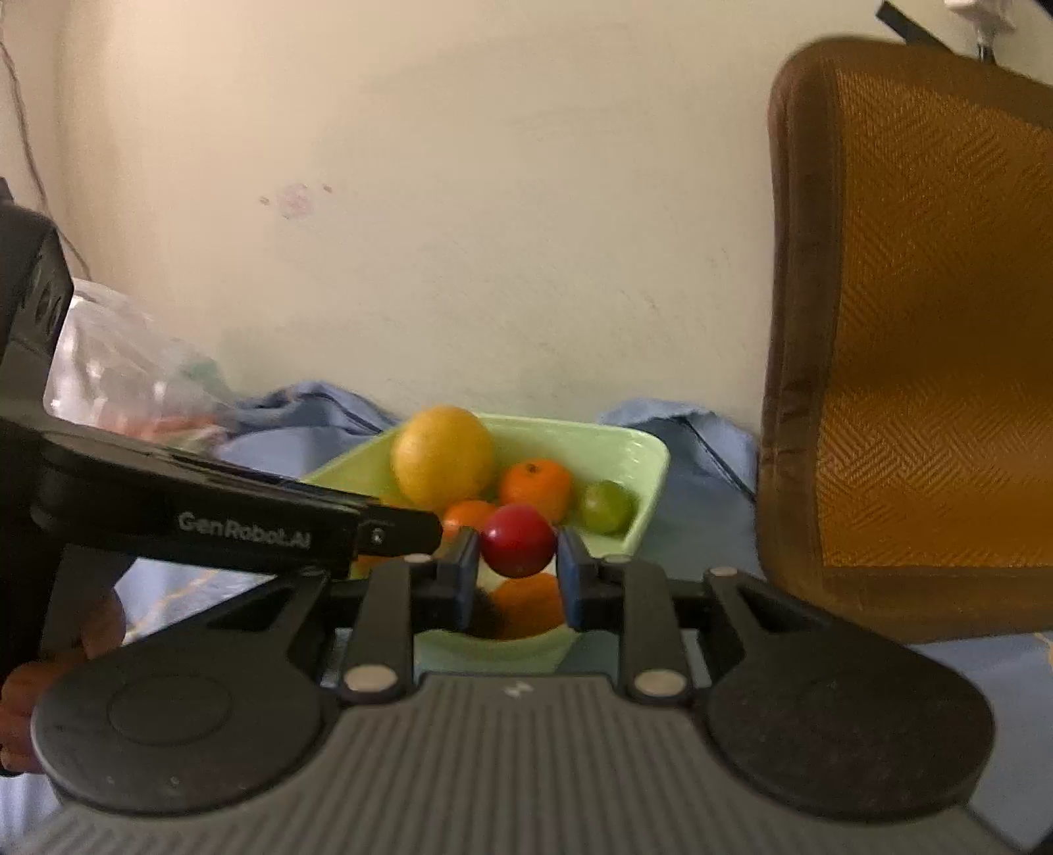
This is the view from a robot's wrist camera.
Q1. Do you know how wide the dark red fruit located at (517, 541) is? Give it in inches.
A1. 0.9

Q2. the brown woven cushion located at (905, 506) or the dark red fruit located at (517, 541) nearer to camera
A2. dark red fruit

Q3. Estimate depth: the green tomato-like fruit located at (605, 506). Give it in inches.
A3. 10.1

